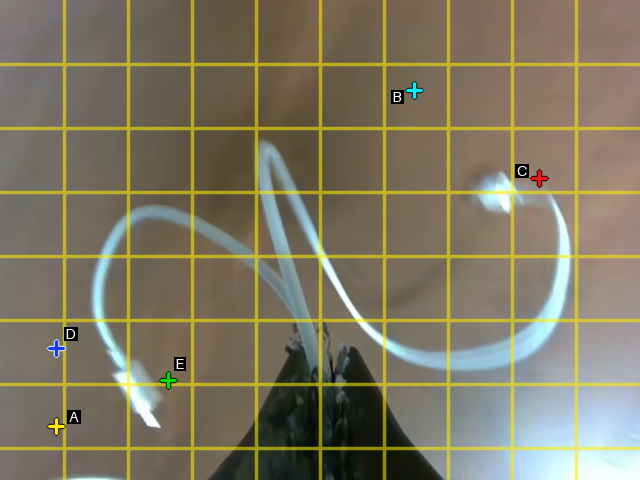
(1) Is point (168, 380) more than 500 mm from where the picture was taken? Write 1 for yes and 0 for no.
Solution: 0
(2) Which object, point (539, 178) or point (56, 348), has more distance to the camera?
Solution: point (56, 348)
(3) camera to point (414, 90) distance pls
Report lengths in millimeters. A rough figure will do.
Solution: 269 mm
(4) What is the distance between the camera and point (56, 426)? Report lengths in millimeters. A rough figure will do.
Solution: 302 mm
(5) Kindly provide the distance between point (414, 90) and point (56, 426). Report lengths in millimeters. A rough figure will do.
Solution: 333 mm
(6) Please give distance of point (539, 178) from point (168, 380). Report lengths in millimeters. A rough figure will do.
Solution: 262 mm
